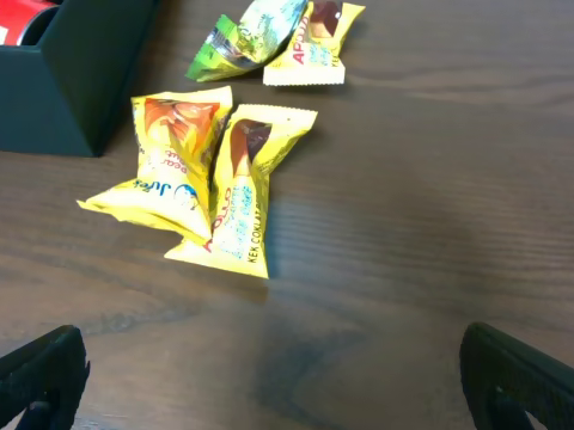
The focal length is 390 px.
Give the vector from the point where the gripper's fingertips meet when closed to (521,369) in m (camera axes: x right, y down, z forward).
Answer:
(0.049, -0.006, -0.021)

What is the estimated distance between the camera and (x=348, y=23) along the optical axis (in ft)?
0.94

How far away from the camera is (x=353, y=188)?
0.782 feet

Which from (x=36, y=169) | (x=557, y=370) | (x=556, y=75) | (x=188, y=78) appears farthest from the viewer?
(x=556, y=75)

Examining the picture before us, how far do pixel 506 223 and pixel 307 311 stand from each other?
13.1 centimetres

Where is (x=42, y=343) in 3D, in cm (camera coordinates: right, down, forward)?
(-5.3, 2.8, 8.0)

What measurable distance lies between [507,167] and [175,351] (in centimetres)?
23.0

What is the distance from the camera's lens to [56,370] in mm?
83

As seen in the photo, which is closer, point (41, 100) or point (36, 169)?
point (41, 100)

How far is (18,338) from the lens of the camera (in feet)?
0.58

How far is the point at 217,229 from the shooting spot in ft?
0.63

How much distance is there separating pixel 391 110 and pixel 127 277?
20.5 centimetres

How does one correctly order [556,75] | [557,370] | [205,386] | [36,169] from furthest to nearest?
[556,75]
[36,169]
[205,386]
[557,370]

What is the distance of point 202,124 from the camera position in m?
0.22

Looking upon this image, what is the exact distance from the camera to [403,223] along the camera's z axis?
22.8 centimetres

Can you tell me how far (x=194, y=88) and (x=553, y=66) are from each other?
0.926ft

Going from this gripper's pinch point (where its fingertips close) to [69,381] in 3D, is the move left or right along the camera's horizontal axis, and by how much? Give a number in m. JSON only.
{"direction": "left", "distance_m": 0.046}

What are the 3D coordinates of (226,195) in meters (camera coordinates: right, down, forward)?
(-0.032, -0.010, 0.200)

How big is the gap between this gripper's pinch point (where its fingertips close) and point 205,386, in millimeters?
95

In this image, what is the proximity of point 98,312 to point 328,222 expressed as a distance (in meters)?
0.13

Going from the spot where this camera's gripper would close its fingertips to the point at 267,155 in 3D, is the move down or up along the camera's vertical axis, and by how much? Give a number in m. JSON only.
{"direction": "up", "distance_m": 0.068}

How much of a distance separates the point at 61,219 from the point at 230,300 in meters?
0.11

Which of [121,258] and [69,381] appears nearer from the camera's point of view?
[69,381]

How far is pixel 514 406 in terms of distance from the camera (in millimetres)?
76

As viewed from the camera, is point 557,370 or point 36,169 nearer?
point 557,370

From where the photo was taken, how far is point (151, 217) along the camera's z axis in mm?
184

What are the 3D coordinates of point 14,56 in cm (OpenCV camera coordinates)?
(-13.2, -7.7, 17.9)
